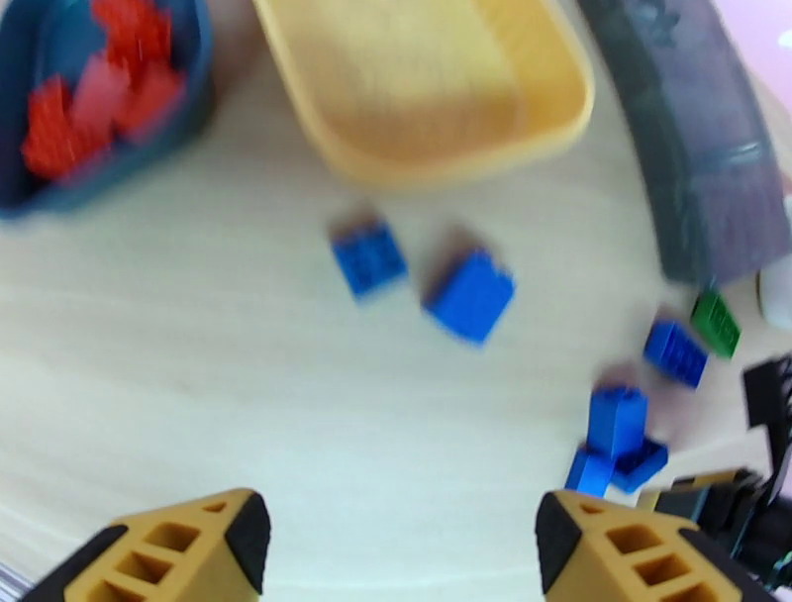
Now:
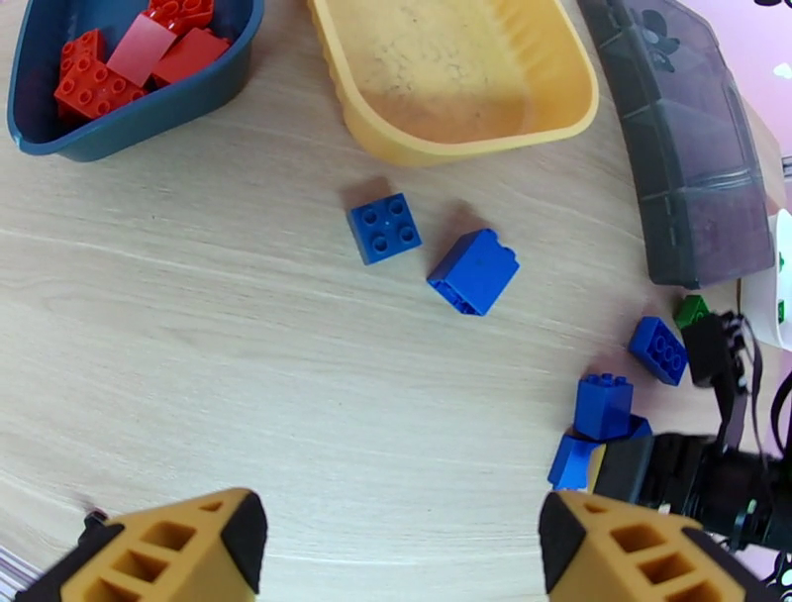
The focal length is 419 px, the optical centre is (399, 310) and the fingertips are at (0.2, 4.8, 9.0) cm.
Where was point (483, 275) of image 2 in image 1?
[478, 303]
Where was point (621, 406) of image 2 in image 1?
[635, 420]
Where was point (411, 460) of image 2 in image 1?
[418, 488]
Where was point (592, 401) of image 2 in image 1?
[605, 417]
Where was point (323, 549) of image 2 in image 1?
[335, 574]
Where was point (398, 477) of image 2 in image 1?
[406, 505]
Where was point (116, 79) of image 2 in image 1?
[79, 128]
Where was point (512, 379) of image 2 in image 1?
[519, 401]
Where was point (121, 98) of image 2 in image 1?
[86, 148]
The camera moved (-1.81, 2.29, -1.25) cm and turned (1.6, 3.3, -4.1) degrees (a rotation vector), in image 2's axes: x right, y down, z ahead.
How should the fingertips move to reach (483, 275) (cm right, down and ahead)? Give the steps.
Match in image 1: (478, 303)
Lens distortion: small
With the camera's turn undone = (478, 303) rotated by (-1.6, -3.3, 4.1) degrees = (453, 319)
Disparity in y = 319 − 275 = 44 px
Pixels from centre = 319 − 310 = 9 px
Depth = (focal length × move down − pixels from centre × move ahead) / disparity = (419 × 2.29 − 9 × (-1.25)) / 44 = (959.51 − (-11.25)) / 44 = 970.76 / 44 = 22.1 cm
Right of the camera = (x − centre x) × depth / focal length = (483 − 399) × 22.1 / 419 = 4.4 cm
Down from the camera = (y − centre y) × depth / focal length = (275 − 310) × 22.1 / 419 = -1.8 cm
From the fingertips = (right, down, depth) − fingertips = (4.4, -1.8, 22.1) − (0.2, 4.8, 9.0) = (4.2, -6.6, 13.1) cm
Between the fingers? no
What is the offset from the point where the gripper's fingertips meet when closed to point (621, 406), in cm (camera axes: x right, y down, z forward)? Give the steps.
Match in image 1: (635, 420)
Lens distortion: too large to triangulate
Depth ≈ 26.2 cm
Right of the camera ≈ 16.0 cm
Down from the camera ≈ 6.9 cm
From the fingertips = (right, down, depth) − fingertips = (16.0, 6.9, 26.2) − (0.2, 4.8, 9.0) = (15.8, 2.1, 17.2) cm
Between the fingers? no
